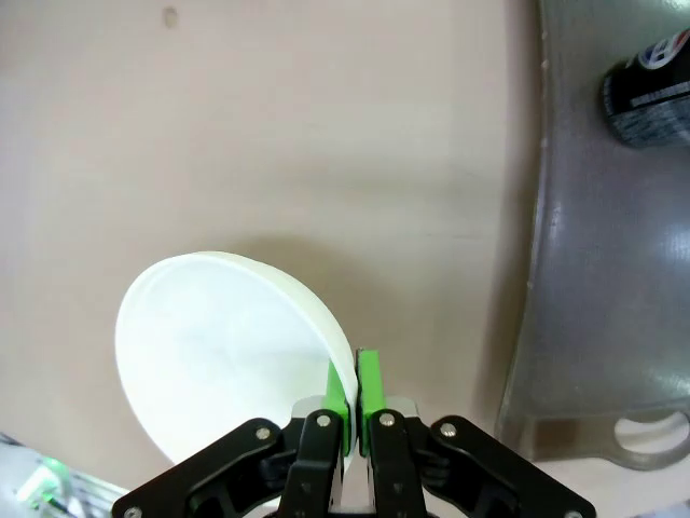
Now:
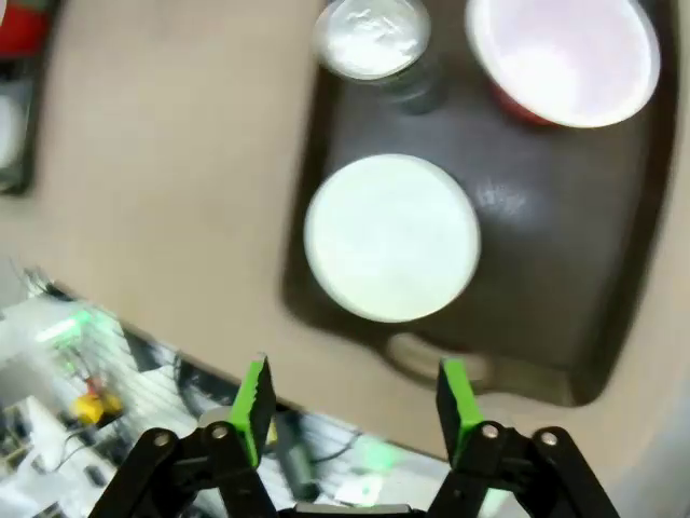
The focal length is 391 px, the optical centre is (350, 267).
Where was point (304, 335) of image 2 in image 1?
hidden
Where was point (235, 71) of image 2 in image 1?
[338, 80]
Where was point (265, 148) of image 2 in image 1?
[424, 213]
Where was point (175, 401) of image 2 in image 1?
out of view
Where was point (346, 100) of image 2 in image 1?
[549, 131]
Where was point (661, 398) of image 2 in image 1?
out of view
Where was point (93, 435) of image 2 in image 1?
out of view
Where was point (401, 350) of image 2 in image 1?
[623, 439]
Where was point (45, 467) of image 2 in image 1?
out of view
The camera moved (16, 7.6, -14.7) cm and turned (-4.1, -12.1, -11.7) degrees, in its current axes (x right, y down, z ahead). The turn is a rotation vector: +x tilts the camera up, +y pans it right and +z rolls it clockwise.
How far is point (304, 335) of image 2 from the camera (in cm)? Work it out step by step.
In image 1: hidden, so can't triangulate
Depth ≈ 36.1 cm
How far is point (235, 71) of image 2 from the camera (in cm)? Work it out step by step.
In image 1: (338, 80)
Lens distortion: too large to triangulate
Depth ≈ 32.1 cm
